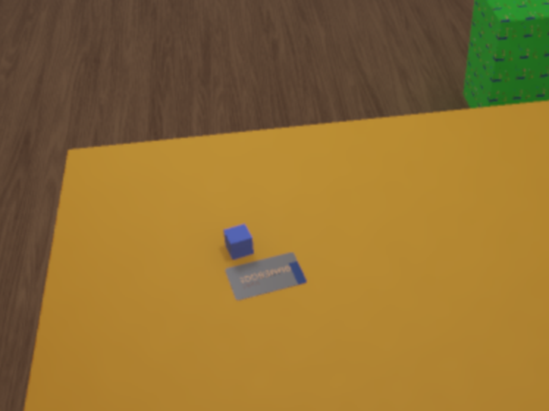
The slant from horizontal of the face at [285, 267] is 0 deg.
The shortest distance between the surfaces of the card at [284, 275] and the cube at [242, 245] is 1.1 cm.
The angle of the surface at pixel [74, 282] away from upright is 90 deg.
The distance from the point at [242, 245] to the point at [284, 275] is 6.1 cm.
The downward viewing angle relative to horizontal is 41 deg.
